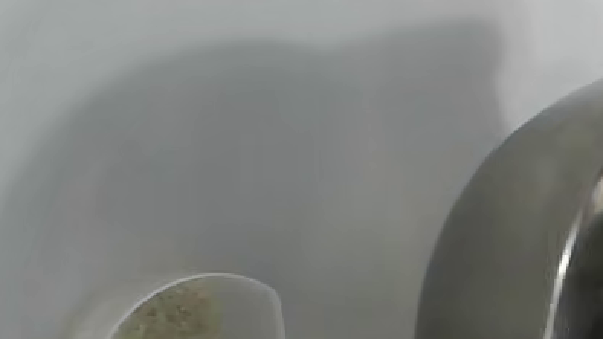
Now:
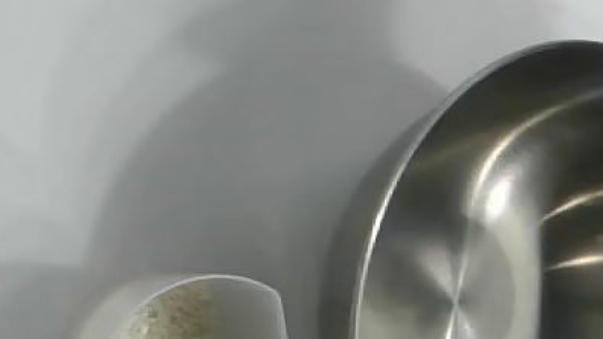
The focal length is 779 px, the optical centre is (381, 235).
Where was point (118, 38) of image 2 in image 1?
[113, 37]
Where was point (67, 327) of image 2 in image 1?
[67, 326]
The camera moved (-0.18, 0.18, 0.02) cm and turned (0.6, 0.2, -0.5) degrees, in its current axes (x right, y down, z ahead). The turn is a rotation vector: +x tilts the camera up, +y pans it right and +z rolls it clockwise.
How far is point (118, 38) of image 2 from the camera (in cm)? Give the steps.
Same point in image 1: (113, 37)
Lens distortion: small
Corrected for the turn = (113, 37) rotated by (-0.6, -0.2, 0.5) degrees = (112, 43)
Shift in x = 112 - 118 = -6 px, too small to triangulate
Depth by eye ≈ 31.1 cm
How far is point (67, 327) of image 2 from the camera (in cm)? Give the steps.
Same point in image 1: (67, 326)
Lens distortion: small
Corrected for the turn = (67, 326) rotated by (-0.6, -0.2, 0.5) degrees = (63, 332)
Shift in y = 332 - 327 = 5 px, too small to triangulate
Depth by eye ≈ 30.7 cm
